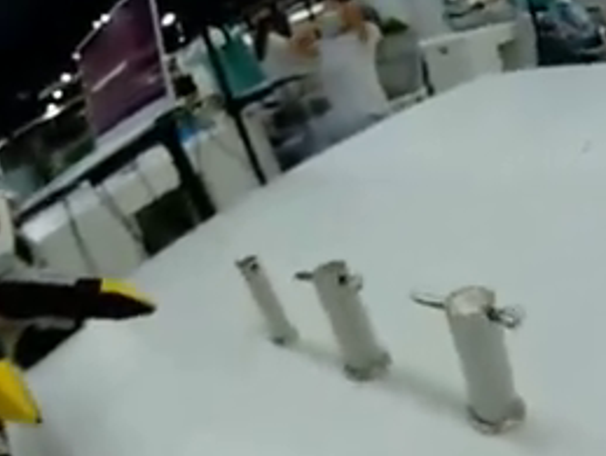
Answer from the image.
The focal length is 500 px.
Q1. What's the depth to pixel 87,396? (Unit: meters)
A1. 0.377 meters

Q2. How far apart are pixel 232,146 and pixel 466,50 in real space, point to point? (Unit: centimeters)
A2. 200.1 centimeters

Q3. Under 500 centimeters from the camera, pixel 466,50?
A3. yes

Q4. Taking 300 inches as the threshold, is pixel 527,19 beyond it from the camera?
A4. no

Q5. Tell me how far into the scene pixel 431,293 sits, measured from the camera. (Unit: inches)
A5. 12.2 inches

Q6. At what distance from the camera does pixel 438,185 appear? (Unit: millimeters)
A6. 496 millimeters

